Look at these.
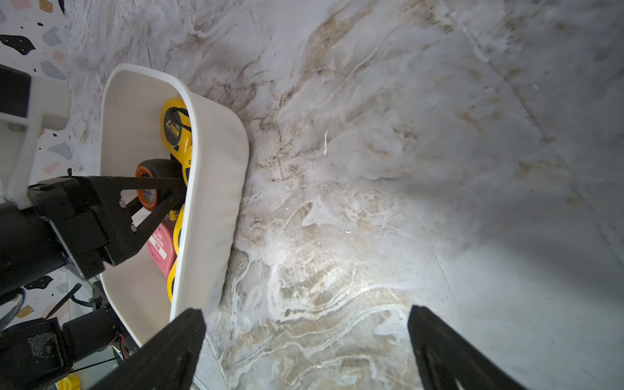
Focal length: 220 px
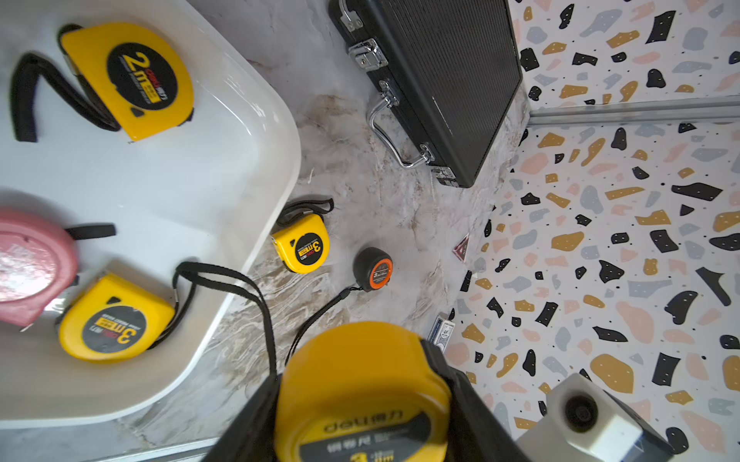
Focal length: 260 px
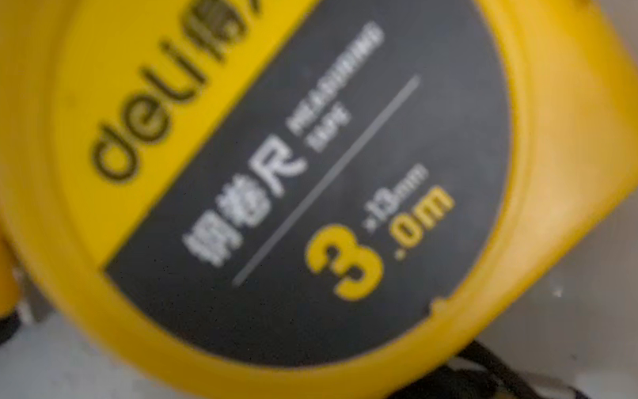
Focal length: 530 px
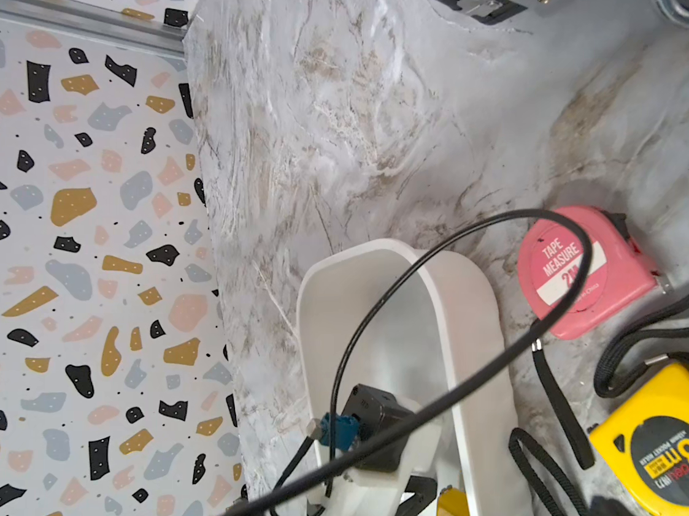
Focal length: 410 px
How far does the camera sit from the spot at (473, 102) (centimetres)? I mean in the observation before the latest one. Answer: 4.8
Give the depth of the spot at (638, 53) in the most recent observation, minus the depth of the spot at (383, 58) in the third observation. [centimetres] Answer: 12.6
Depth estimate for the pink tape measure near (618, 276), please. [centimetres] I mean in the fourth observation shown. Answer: 16.8
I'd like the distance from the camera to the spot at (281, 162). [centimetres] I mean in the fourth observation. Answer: 48.2
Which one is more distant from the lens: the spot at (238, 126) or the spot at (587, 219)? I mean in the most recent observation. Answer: spot at (238, 126)
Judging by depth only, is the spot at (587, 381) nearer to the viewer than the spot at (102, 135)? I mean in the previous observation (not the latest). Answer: no
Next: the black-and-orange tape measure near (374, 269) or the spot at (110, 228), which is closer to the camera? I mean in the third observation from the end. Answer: spot at (110, 228)
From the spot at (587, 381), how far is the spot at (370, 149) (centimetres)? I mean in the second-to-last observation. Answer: 6.3
